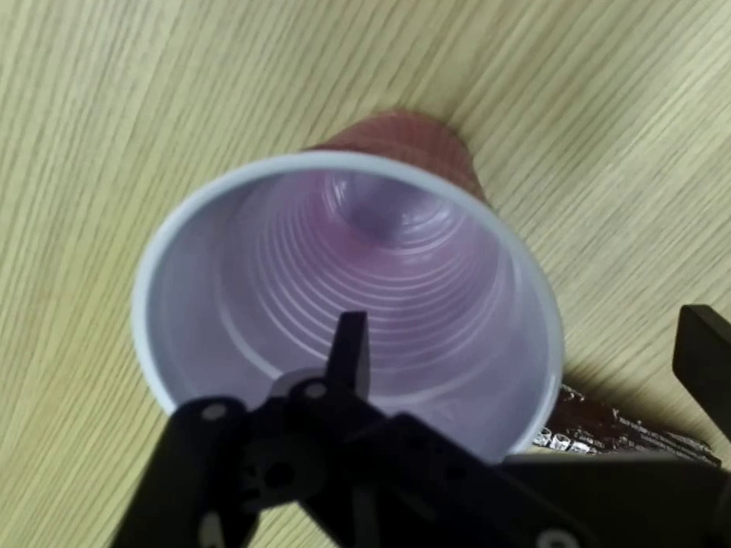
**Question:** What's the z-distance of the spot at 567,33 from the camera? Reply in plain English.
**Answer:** The spot at 567,33 appears at a camera distance of 0.192 m.

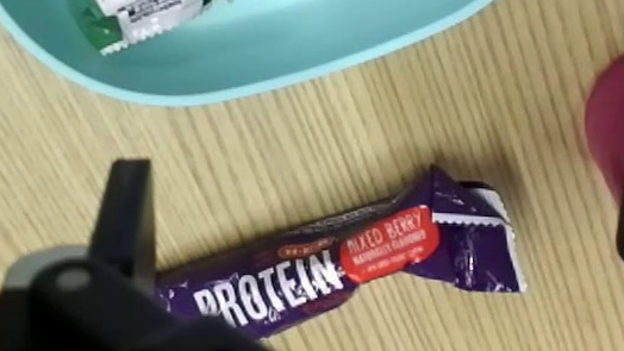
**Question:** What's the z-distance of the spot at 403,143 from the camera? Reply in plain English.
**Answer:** The spot at 403,143 appears at a camera distance of 0.325 m.

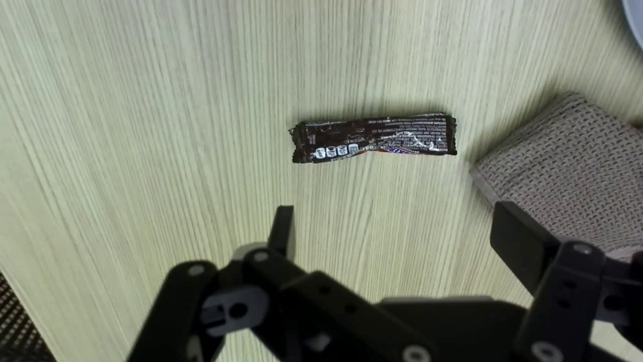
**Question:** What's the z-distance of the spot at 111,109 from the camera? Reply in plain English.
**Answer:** The spot at 111,109 appears at a camera distance of 0.305 m.

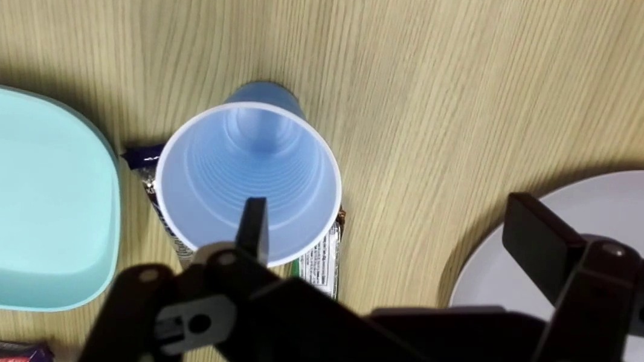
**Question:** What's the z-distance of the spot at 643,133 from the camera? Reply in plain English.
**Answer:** The spot at 643,133 appears at a camera distance of 0.354 m.

